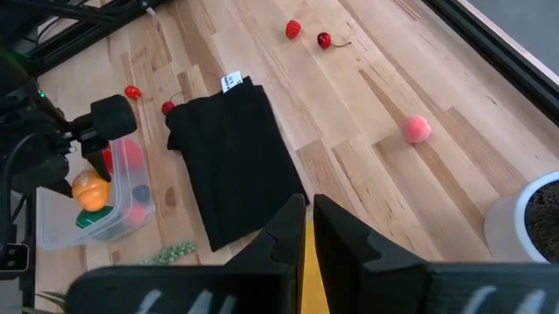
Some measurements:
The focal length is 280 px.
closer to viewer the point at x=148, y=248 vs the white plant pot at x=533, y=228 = The white plant pot at x=533, y=228.
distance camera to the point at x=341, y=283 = 70 millimetres.
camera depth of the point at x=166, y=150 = 461 millimetres.
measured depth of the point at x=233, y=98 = 450 millimetres.
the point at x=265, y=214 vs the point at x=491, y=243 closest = The point at x=491, y=243.
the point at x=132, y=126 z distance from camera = 334 millimetres.
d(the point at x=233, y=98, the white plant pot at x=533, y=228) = 390 millimetres.
